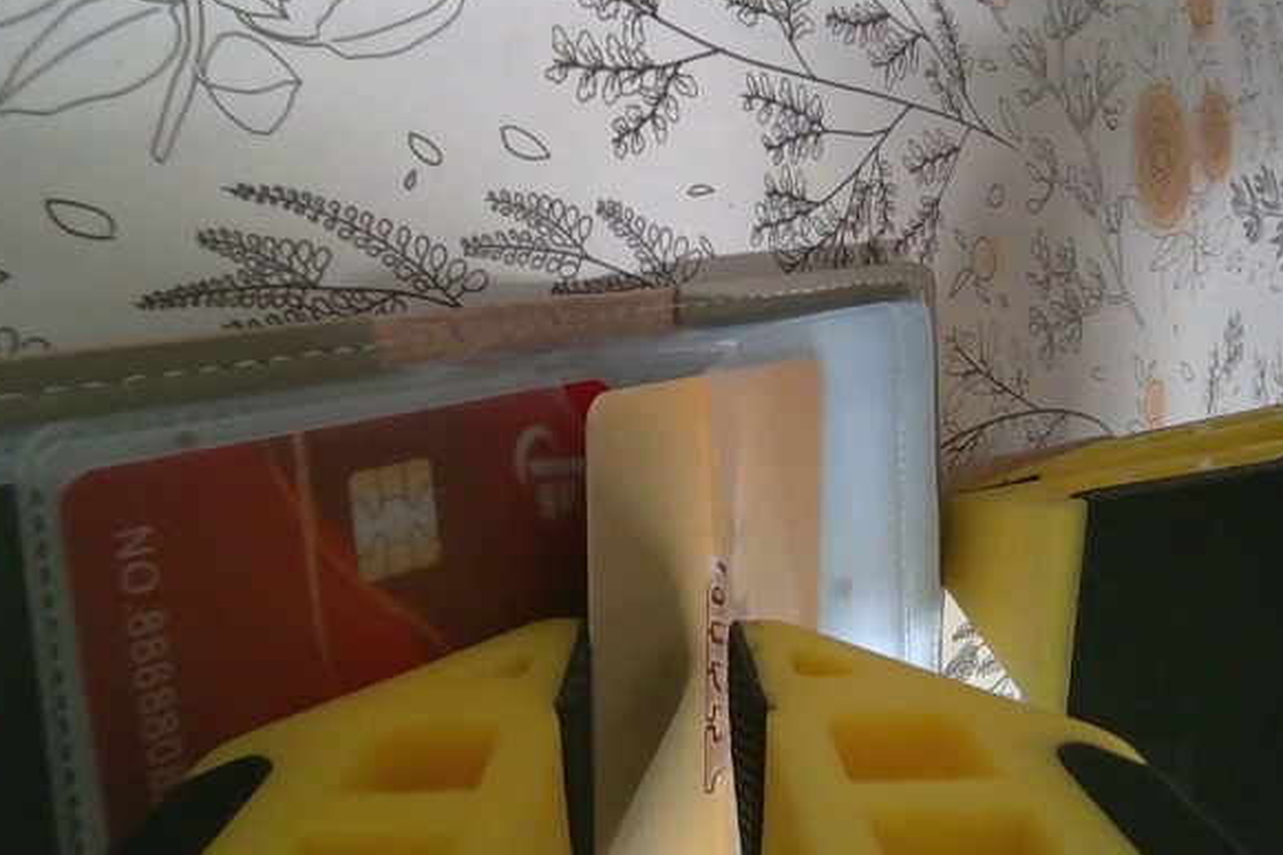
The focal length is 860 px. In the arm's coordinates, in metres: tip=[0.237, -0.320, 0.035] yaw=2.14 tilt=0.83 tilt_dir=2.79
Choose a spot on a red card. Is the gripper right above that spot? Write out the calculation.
Red card: pixel (310, 553)
Spot straight below the gripper: (651, 653)
Gap right in the image ~ -0.034 m
Gap up in the image ~ 0.016 m
Image right, in the arm's axes = (cos(yaw), sin(yaw)) = (cos(2.14), sin(2.14)) = (-0.539, 0.842)
Image up, in the arm's axes = (-sin(yaw), cos(yaw)) = (-0.842, -0.539)
Move = gap right * image right + gap up * image up = -0.034 * (-0.539, 0.842) + 0.016 * (-0.842, -0.539) = (0.005, -0.037) m
New position = tip + move = (0.237, -0.320) + (0.005, -0.037) = (0.242, -0.357) m
Length of the move = sqrt(0.005**2 + (-0.037)**2) = 0.037 m
Lined up (within 0.02 m)? 0.037 >= 0.02, so no
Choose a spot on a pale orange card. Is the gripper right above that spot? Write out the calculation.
Pale orange card: pixel (707, 476)
Spot straight below the gripper: (651, 653)
Gap right in the image ~ 0.012 m
Gap up in the image ~ 0.019 m
Image right, in the arm's axes = (cos(yaw), sin(yaw)) = (cos(2.14), sin(2.14)) = (-0.539, 0.842)
Image up, in the arm's axes = (-sin(yaw), cos(yaw)) = (-0.842, -0.539)
Move = gap right * image right + gap up * image up = 0.012 * (-0.539, 0.842) + 0.019 * (-0.842, -0.539) = (-0.022, 0.000) m
New position = tip + move = (0.237, -0.320) + (-0.022, 0.000) = (0.215, -0.320) m
Length of the move = sqrt((-0.022)**2 + 0.000**2) = 0.022 m
Lined up (within 0.02 m)? 0.022 >= 0.02, so no
